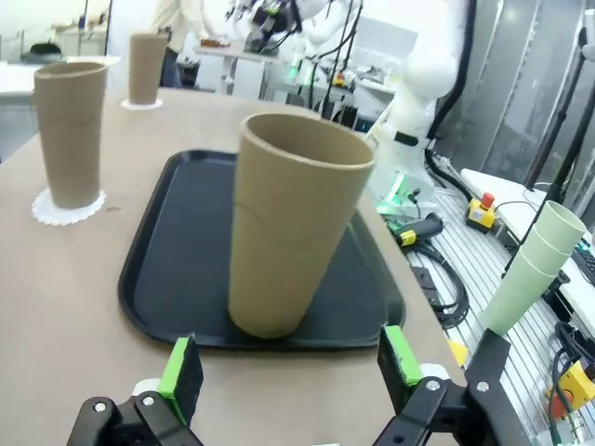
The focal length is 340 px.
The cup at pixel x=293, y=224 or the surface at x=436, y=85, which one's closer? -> The cup at pixel x=293, y=224 sits closer.
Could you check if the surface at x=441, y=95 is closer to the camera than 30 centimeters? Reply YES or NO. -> NO
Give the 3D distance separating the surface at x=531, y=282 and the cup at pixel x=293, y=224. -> The distance is about 47.0 centimeters.
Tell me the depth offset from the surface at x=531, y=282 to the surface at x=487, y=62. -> The gap is 202.1 centimeters.
